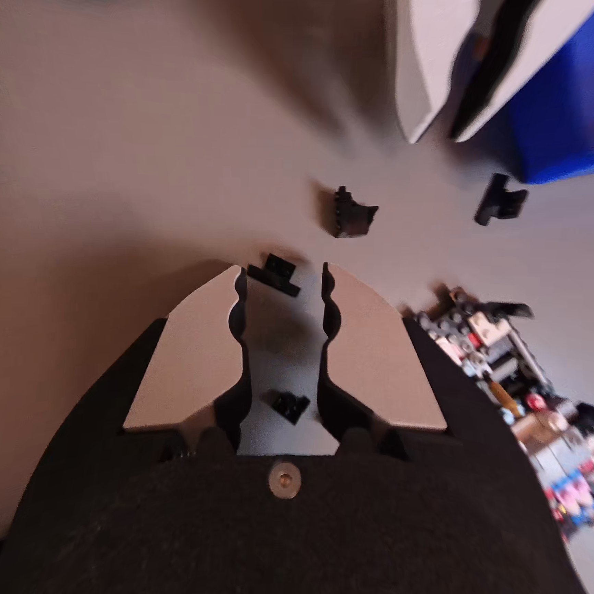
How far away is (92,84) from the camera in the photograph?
0.490ft

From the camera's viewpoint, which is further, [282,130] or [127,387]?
[282,130]

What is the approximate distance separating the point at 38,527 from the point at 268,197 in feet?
0.486

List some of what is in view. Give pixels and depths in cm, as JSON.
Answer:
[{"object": "brick-built car", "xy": [512, 366], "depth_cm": 15.7}, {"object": "black bracket", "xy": [498, 201], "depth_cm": 16.0}, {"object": "blue bin", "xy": [562, 135], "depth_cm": 12.1}]

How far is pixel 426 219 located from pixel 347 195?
4.9 cm

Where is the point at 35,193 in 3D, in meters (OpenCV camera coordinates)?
(-0.148, -0.059, 0.148)

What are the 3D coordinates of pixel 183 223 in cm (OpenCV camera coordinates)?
(-6.5, -4.2, 15.3)

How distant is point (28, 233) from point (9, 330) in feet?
0.180

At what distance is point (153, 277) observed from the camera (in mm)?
152

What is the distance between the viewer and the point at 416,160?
0.526 ft

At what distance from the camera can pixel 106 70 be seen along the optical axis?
15.0cm

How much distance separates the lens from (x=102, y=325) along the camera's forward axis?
0.494 feet

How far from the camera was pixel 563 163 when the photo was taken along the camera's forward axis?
122mm

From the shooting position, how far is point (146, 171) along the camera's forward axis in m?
0.151

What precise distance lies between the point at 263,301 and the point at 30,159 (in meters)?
0.155

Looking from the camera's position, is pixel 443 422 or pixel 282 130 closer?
pixel 443 422

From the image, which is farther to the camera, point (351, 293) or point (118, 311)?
point (118, 311)

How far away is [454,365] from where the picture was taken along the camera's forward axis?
0.079 metres
